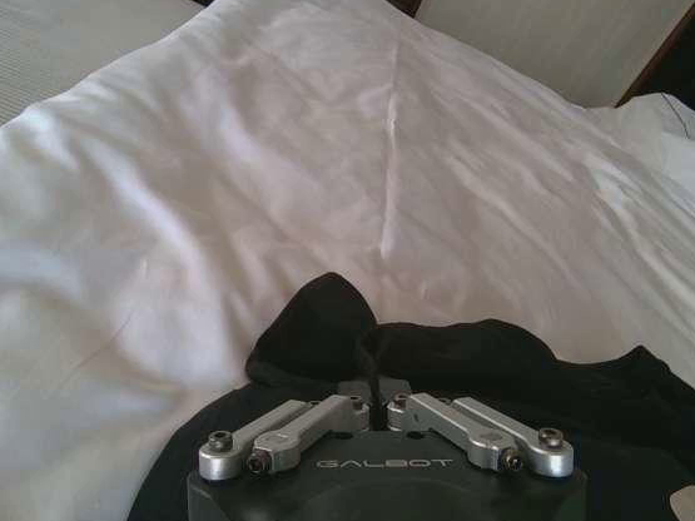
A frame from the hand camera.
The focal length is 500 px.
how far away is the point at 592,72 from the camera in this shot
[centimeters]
322.0cm
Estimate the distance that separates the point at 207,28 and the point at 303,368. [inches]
22.1in
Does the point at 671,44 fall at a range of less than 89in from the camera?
no
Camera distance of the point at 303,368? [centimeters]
24.3cm
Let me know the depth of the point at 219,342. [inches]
9.7in
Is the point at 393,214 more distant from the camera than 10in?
yes
